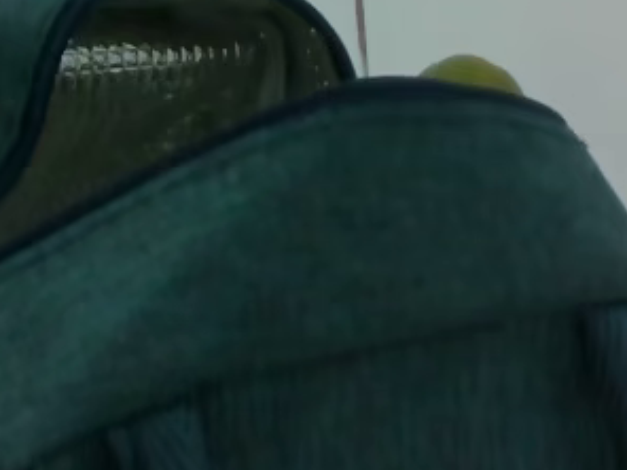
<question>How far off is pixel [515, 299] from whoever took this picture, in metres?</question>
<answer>I'd say 0.221 m.</answer>
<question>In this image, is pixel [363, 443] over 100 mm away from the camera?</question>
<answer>yes</answer>
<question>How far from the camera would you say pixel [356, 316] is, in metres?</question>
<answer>Maybe 0.211 m.</answer>
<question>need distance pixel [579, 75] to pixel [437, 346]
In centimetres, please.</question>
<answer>Roughly 32.5 cm.</answer>
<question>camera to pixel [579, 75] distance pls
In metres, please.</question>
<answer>It's roughly 0.520 m from the lens.</answer>
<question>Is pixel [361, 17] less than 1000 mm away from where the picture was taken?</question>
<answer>yes</answer>
